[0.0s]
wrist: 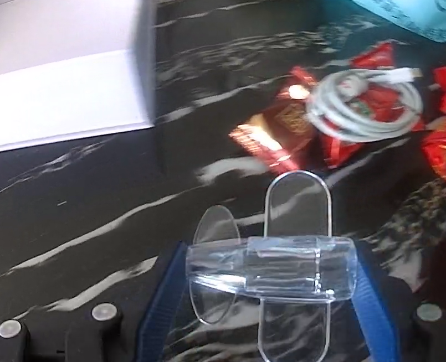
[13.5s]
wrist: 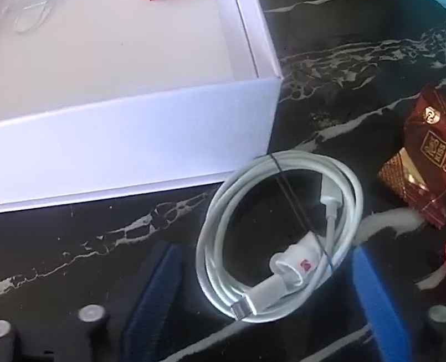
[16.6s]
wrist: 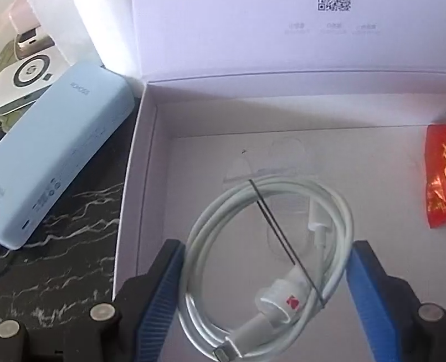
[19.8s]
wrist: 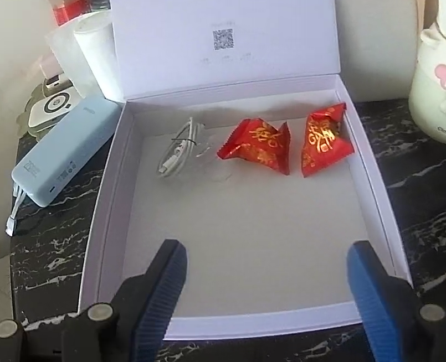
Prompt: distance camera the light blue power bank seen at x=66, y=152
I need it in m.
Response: 0.355 metres

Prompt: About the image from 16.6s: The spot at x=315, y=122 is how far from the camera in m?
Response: 0.221 metres

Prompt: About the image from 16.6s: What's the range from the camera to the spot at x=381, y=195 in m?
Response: 0.200 metres

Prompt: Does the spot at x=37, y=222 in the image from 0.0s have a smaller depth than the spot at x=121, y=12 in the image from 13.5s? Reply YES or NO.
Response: YES

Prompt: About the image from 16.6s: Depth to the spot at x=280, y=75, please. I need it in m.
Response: 0.186 metres

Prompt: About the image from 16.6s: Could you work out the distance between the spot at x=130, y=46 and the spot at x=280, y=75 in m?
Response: 0.105 metres

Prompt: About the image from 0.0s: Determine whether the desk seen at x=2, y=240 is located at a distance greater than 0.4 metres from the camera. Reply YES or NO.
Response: NO

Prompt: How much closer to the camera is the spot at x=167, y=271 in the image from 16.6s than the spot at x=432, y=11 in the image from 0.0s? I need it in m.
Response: 0.120 metres

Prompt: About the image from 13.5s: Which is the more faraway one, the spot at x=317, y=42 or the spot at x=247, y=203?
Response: the spot at x=317, y=42

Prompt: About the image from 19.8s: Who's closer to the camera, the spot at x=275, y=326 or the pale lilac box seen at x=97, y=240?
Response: the spot at x=275, y=326

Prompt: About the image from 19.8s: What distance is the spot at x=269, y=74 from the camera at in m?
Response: 0.318 metres

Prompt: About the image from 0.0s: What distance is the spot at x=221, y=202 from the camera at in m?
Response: 0.179 metres

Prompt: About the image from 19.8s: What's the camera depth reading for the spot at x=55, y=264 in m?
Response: 0.305 metres

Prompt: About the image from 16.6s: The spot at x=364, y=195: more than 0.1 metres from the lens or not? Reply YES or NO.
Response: YES

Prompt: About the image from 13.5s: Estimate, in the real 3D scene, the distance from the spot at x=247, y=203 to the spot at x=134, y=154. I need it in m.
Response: 0.053 metres

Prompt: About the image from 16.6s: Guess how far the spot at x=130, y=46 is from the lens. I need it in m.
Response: 0.212 metres

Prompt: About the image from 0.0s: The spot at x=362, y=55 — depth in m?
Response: 0.219 metres

